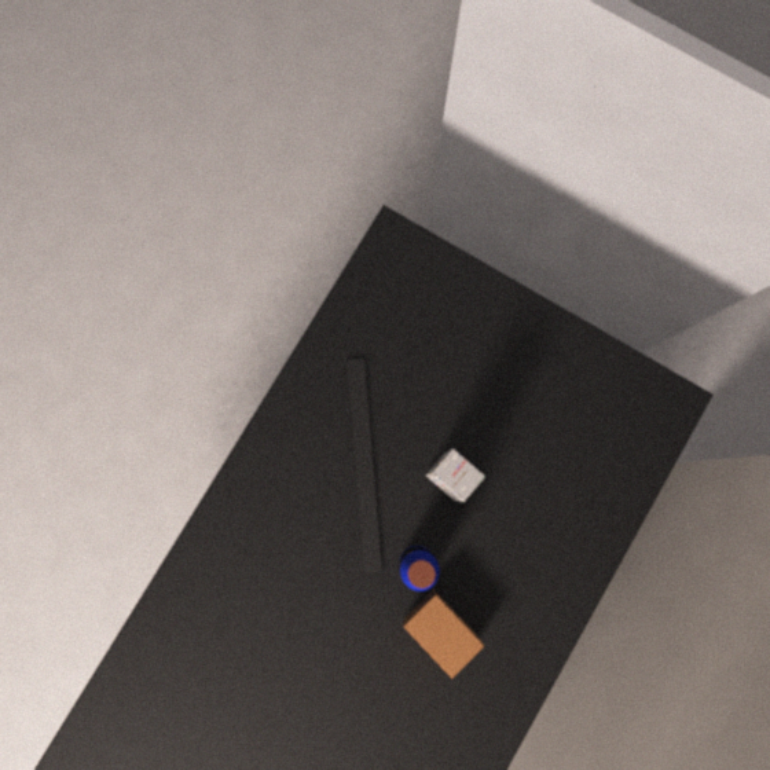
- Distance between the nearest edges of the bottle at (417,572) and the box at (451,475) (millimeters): 72 millimetres
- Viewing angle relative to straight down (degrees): 7 deg
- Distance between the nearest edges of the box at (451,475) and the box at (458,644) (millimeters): 117 millimetres
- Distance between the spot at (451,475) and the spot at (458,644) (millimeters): 221 millimetres
